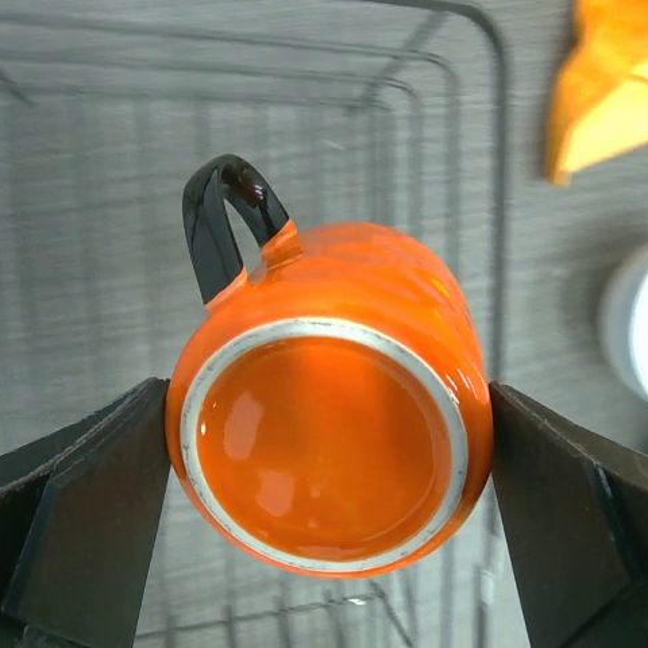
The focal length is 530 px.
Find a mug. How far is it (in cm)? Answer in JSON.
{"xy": [331, 400], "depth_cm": 12.3}
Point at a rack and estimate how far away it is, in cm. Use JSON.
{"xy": [45, 203], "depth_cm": 28.0}
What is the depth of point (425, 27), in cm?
31.6
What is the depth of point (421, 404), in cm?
12.1
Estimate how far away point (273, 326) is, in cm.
11.6
